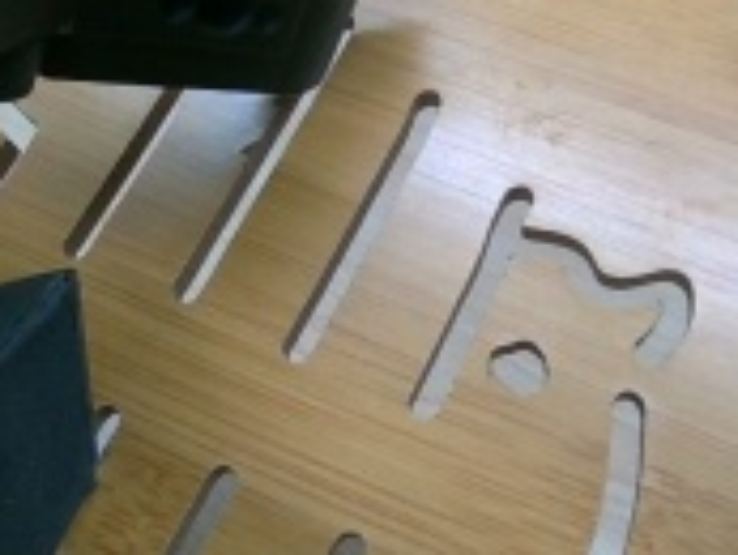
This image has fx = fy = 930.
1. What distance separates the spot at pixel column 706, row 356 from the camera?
0.087 meters.
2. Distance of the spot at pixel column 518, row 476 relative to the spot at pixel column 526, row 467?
0.001 meters.
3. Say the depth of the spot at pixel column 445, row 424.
0.089 meters.
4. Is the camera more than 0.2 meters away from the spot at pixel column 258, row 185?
Nope.
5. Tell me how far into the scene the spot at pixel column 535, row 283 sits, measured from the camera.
0.092 meters.
